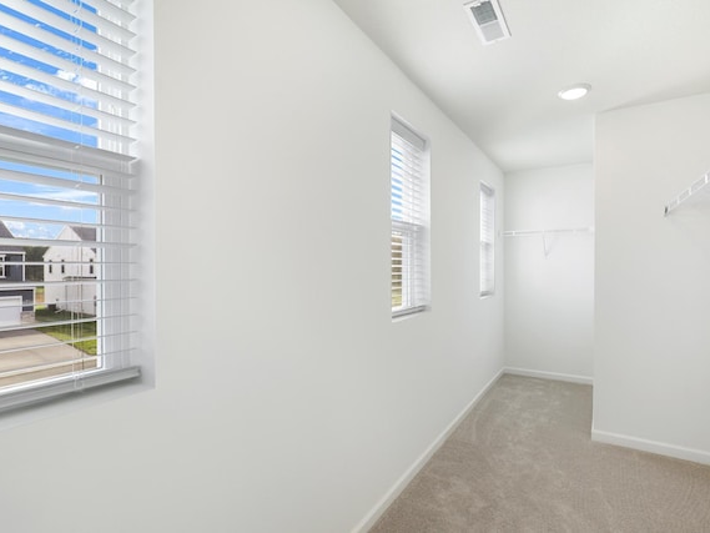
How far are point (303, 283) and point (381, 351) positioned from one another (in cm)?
78

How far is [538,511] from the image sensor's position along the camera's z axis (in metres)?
2.17

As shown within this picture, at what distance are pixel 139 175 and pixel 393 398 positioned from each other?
5.89 ft

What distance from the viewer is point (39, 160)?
95cm

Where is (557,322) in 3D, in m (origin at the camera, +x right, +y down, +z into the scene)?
(2.41, 0.67, 4.59)

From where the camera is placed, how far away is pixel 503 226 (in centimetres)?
486

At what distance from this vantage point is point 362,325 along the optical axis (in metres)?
2.03

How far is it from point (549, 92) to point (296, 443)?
8.89 ft

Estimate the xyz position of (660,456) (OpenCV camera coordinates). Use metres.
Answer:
(2.23, 1.38, 2.77)

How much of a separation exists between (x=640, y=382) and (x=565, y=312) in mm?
1716

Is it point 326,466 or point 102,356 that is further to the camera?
point 326,466

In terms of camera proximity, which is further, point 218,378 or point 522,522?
point 522,522

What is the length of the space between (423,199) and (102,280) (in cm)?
213

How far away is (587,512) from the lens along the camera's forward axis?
2.16 m

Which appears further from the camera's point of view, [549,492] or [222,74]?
[549,492]

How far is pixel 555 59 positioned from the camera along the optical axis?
223 centimetres

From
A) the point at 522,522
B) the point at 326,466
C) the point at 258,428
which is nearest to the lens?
the point at 258,428

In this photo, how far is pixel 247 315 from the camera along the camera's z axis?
4.51 feet

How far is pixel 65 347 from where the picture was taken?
1053 millimetres

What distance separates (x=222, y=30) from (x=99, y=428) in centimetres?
121

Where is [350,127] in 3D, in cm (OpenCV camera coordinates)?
(-2, -68, 194)

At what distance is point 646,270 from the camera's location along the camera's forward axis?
2859mm

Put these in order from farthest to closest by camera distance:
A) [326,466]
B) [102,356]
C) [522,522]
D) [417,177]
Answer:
[417,177] → [522,522] → [326,466] → [102,356]
